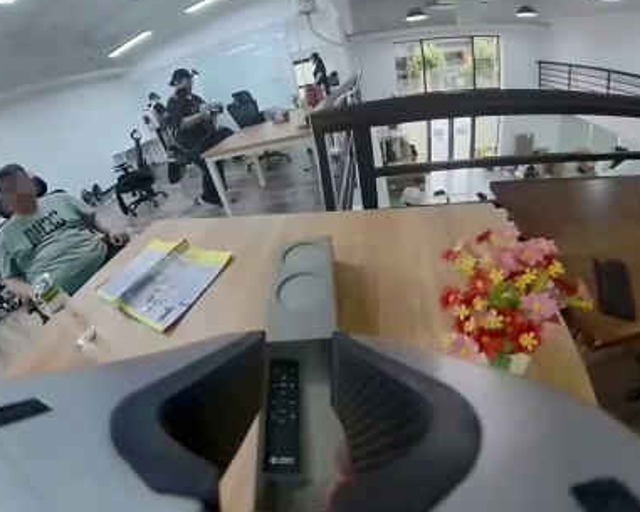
Please tell me whether the point at x=499, y=123 or the remote control at pixel x=281, y=420 is farther from the camera.
the point at x=499, y=123
What depth does the camera see the point at x=325, y=331 at, in centimeters? No need to be exact.
36 centimetres
Out of the point at x=291, y=205 and the point at x=335, y=444, which one is the farther away?
the point at x=291, y=205
What's the distance from my viewpoint to the point at x=336, y=202, in centimeters? No need to be exact.
98 centimetres
Which is farther out, the point at x=220, y=52 or the point at x=185, y=373?
the point at x=220, y=52
